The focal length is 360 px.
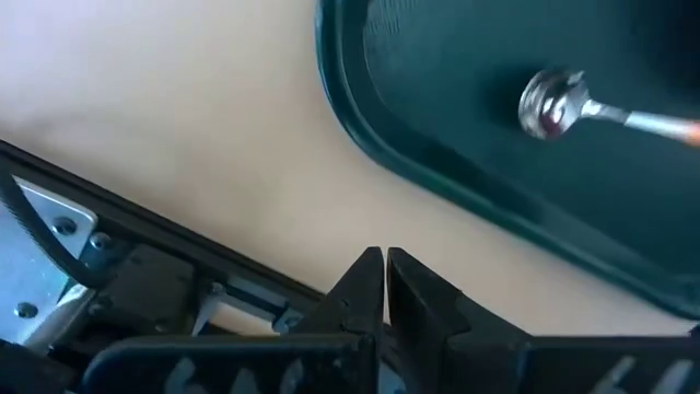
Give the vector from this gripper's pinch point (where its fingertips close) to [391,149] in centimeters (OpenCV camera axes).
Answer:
(1.0, -4.7, 7.7)

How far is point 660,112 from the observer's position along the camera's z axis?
0.650 feet

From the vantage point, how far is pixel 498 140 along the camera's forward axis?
0.640 feet

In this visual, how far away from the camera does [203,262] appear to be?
7.40 inches

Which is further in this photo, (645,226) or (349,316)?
(645,226)

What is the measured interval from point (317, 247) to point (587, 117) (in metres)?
0.17

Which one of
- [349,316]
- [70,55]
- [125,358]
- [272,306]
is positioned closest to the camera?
[125,358]

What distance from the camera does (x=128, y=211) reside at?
18.0 centimetres

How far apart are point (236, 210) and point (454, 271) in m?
0.15

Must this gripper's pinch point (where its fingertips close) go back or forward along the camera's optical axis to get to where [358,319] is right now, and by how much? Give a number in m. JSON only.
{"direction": "back", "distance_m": 0.047}

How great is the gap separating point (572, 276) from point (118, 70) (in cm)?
30.7

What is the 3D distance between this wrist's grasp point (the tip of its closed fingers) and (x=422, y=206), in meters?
0.11

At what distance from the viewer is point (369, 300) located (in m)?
0.07

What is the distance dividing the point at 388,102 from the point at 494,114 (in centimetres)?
5.9

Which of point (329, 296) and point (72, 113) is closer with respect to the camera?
point (329, 296)

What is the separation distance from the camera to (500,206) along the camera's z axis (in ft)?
0.70

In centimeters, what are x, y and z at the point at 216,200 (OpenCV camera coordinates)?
(-7.5, -0.1, 19.4)

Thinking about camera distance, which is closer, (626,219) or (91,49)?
(91,49)

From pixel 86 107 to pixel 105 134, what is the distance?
14 millimetres

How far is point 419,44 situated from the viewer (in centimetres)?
16.7

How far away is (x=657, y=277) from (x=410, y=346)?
0.29 meters

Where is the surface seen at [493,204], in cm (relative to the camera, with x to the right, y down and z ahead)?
(8.4, 0.1, 21.2)

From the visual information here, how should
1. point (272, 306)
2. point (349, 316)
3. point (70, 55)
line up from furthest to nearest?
point (272, 306)
point (70, 55)
point (349, 316)

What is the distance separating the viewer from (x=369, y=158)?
0.637ft

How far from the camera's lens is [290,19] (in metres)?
0.16

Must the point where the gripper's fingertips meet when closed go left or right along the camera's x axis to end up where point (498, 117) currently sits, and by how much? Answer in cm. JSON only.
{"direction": "right", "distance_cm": 6.7}

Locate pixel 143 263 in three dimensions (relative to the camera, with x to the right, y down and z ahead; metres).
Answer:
(-0.091, 0.027, 0.152)
